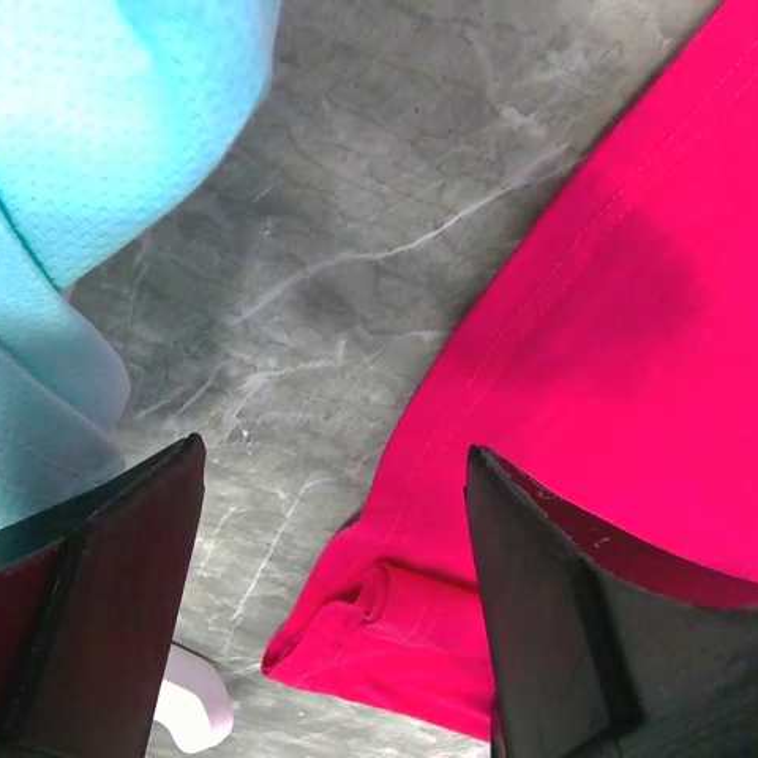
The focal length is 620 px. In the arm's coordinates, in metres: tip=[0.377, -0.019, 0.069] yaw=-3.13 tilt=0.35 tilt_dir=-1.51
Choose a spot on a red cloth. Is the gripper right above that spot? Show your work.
Red cloth: at (660, 359)
Where the gripper would land: (345, 345)
Offset right in the image ≈ 0.100 m
Offset up in the image ≈ -0.001 m
Image right, in the arm's axes = (cos(yaw), sin(yaw)) = (cos(-3.13), sin(-3.13)) = (-1.000, -0.012)
Image up, in the arm's axes = (-sin(yaw), cos(yaw)) = (0.012, -1.000)
Move = offset right · image right + offset up · image up = 0.100 · (-1.000, -0.012) + (-0.001) · (0.012, -1.000) = (-0.100, 0.000) m
Target = tip + move = (0.377, -0.019) + (-0.100, 0.000) = (0.277, -0.019) m
Distance to move = √((-0.100)² + 0.000²) = 0.100 m
Lined up (within 0.02 m)? 0.100 ≥ 0.02, so no
